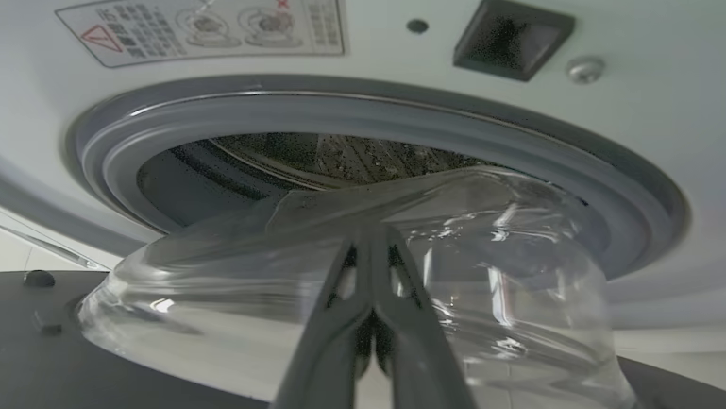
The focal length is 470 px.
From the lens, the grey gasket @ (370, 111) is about 14.5 centimetres away.
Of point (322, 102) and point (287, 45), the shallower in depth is point (287, 45).
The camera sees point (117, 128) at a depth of 18.0 centimetres.
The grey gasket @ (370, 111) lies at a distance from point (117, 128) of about 10.4 centimetres.
